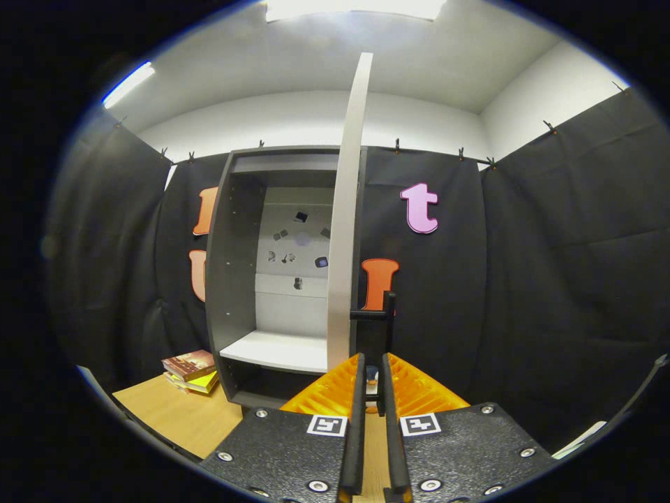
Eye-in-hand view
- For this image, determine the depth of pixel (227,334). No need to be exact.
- 23 in.
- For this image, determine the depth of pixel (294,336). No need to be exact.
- 29 in.
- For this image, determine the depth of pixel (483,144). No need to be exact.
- 54 in.
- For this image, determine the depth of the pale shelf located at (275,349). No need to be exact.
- 23 in.
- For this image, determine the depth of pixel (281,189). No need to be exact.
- 34 in.
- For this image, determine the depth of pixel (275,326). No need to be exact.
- 30 in.
